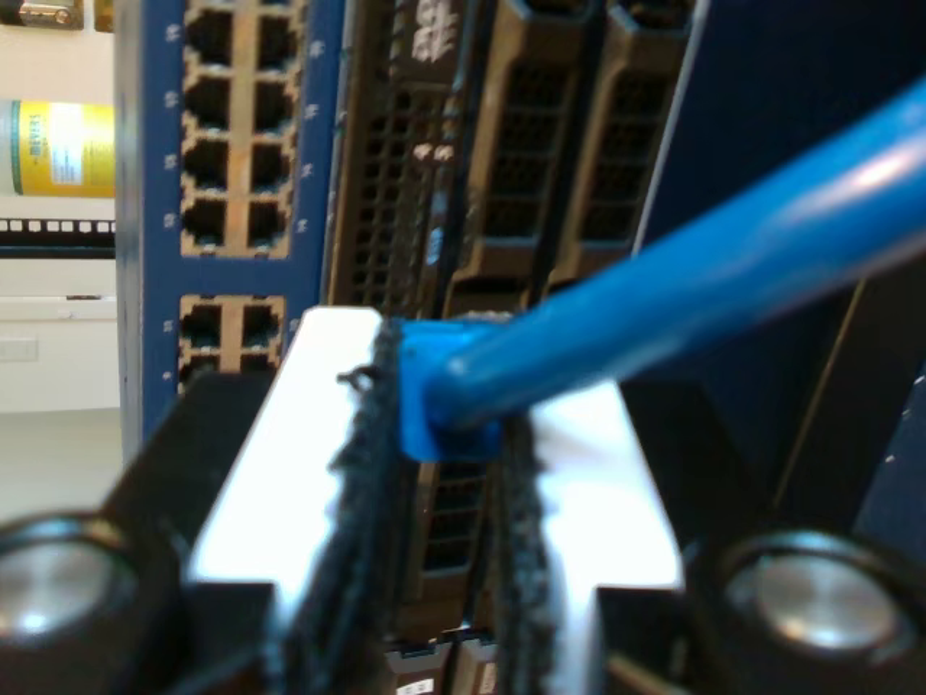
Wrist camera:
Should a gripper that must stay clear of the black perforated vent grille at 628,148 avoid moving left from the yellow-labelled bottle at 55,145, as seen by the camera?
No.

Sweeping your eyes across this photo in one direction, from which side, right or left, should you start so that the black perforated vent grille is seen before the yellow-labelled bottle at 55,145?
Right.

